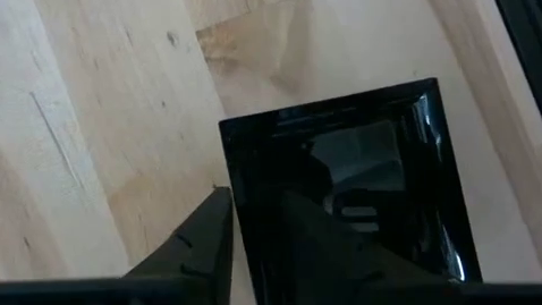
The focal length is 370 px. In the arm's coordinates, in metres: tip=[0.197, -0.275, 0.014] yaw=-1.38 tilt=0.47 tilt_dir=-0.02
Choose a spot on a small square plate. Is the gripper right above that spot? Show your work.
Small square plate: pixel (362, 185)
Where the gripper would land: (261, 205)
Offset right in the picture ≈ 0.026 m
Offset up in the picture ≈ 0.006 m
Picture right, in the arm's axes = (cos(yaw), sin(yaw)) = (cos(-1.38), sin(-1.38)) = (0.190, -0.982)
Picture up, in the arm's axes = (-sin(yaw), cos(yaw)) = (0.982, 0.190)
Move = offset right * picture right + offset up * picture up = 0.026 * (0.190, -0.982) + 0.006 * (0.982, 0.190) = (0.011, -0.024) m
Target = tip + move = (0.197, -0.275) + (0.011, -0.024) = (0.208, -0.299) m
Length of the move = sqrt(0.011^2 + (-0.024)^2) = 0.026 m
Lined up (within 0.02 m)? 0.026 >= 0.02, so no
